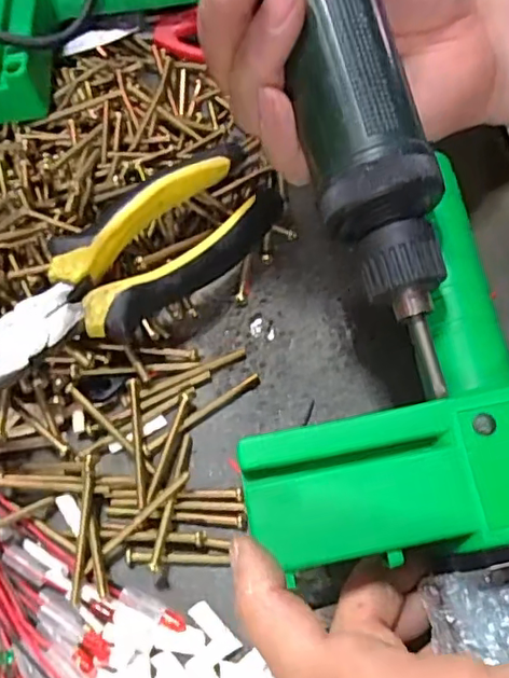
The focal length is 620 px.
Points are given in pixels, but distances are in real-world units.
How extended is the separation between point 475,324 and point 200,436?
11.7cm

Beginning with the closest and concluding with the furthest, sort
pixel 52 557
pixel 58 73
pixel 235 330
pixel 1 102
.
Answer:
pixel 52 557 < pixel 235 330 < pixel 1 102 < pixel 58 73

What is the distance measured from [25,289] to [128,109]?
11.7 centimetres

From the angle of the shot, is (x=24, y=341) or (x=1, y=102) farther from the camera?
(x=1, y=102)

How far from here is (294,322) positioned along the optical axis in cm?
27.4

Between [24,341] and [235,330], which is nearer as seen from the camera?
[24,341]

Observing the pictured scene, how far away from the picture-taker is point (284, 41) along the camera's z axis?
0.214 m

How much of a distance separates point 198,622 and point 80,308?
12.9 centimetres

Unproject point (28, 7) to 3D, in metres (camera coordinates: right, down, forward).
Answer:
(-0.116, -0.169, 0.356)

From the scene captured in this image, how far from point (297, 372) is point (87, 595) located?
0.120 metres

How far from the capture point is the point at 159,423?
0.855ft

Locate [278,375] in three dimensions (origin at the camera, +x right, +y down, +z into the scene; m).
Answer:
(0.011, 0.018, 0.265)

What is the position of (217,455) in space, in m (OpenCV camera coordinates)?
(-0.015, 0.050, 0.253)

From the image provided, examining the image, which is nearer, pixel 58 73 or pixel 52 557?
pixel 52 557

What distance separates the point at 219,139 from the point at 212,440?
149 millimetres

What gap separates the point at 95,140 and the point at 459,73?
0.175 metres

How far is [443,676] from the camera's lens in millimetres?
137

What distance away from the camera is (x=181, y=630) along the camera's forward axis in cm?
21.8

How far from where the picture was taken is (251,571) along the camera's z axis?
0.525 ft

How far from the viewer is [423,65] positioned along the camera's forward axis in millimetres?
254

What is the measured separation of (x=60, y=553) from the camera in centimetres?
23.7

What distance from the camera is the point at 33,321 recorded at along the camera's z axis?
0.815ft

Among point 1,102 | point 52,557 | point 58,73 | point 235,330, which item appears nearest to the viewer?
point 52,557
